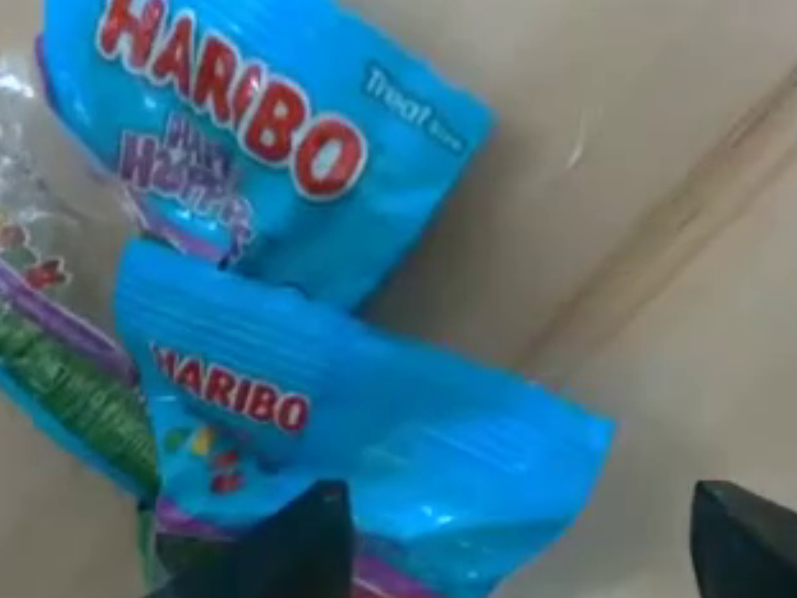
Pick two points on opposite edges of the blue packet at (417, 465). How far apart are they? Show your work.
Actual size ≈ 6.8 cm
Endpoints: (138, 369), (570, 519)
Size in the image = √((570 − 138)² + (519 − 369)²) = 457 px
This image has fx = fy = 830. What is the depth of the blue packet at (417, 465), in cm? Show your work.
Depth = focal length × actual size ÷ size in the image = 830 × 6.8 ÷ 457 = 12.4 cm
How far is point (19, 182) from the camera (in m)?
0.13
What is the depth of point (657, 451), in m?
0.12
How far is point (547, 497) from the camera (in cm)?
11.6
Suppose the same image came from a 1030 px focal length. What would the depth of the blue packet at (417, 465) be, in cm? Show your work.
Depth = focal length × actual size ÷ size in the image = 1030 × 6.8 ÷ 457 = 15.3 cm
